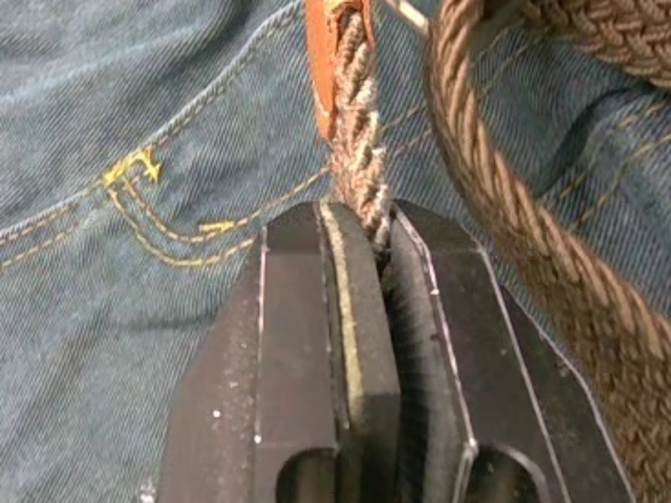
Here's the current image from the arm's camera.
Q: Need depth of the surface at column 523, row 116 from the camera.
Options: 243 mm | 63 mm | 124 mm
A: 124 mm
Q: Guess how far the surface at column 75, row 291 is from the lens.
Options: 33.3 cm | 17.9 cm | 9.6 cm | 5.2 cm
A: 17.9 cm
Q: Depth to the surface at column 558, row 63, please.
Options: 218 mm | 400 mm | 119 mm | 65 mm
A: 119 mm
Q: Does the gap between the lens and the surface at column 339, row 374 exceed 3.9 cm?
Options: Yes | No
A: Yes
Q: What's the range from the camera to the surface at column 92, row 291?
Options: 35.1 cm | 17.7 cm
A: 17.7 cm
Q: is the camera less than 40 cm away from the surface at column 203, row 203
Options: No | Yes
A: Yes
